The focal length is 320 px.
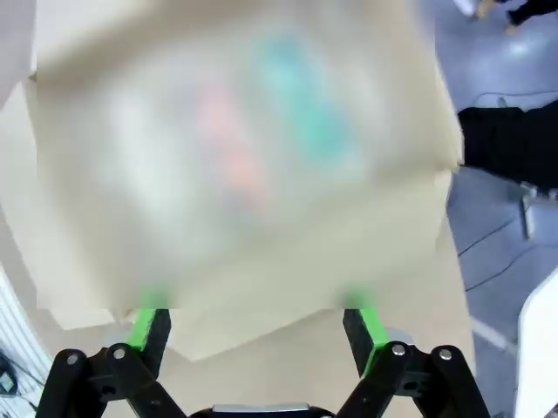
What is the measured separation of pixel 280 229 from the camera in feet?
1.10

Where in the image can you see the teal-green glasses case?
[296,97]

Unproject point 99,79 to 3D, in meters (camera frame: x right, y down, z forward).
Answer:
(-0.201, -0.152, 0.290)

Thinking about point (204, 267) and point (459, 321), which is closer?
point (204, 267)

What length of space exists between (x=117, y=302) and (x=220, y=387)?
0.21m

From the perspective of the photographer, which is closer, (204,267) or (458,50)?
(204,267)

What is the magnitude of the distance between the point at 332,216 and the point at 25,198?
0.31 metres

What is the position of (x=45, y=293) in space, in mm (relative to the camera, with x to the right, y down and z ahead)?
(-256, 85, 270)

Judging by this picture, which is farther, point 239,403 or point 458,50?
point 458,50

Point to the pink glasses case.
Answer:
(228,152)

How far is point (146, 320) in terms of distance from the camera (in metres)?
0.11

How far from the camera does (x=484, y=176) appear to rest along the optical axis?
1.41m

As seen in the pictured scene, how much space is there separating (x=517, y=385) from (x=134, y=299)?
82.3 cm

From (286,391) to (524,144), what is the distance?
0.76 metres

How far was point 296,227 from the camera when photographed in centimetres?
32.0

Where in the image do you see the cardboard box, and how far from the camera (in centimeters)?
(245, 192), 34.2 centimeters

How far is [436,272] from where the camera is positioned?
0.41m

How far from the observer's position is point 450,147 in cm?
28.1

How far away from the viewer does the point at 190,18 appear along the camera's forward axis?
0.889 ft

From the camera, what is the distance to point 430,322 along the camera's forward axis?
41.9 cm
